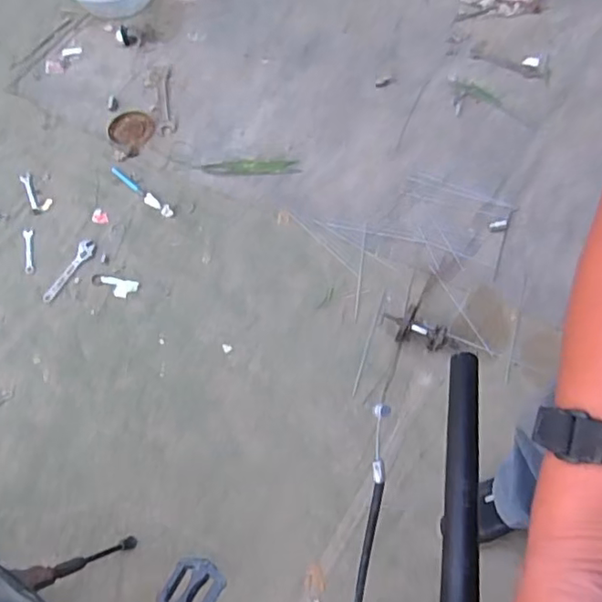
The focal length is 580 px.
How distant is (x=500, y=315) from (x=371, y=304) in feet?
0.92

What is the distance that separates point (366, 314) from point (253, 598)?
2.126 ft

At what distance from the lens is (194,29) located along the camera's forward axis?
1.93 meters

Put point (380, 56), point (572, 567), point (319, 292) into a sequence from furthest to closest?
point (380, 56) → point (319, 292) → point (572, 567)

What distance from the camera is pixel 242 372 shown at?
4.200 ft

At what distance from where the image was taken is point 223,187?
1556mm

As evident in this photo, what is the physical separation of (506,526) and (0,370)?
1.12 metres

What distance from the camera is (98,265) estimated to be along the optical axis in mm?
1435

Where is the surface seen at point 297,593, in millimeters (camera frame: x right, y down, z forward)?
(-6, 547, 1033)

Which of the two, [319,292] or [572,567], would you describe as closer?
[572,567]

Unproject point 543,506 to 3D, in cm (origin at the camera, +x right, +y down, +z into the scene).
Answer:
(12.7, 10.9, 29.9)

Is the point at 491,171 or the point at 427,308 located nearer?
the point at 427,308

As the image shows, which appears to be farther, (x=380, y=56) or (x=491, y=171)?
(x=380, y=56)

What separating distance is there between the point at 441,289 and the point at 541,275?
0.23 metres

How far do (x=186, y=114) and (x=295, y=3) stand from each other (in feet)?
1.90

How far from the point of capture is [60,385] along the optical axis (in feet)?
4.13

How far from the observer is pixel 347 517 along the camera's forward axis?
1.10m

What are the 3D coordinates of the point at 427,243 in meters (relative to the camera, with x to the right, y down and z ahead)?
(0.306, -0.136, 1.439)

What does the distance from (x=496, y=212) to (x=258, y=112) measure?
0.72 metres

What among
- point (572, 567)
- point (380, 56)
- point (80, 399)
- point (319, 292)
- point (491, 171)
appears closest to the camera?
point (572, 567)

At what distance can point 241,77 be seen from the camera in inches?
71.64

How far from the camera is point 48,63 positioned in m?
1.83

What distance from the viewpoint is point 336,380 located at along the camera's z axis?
1.26 m
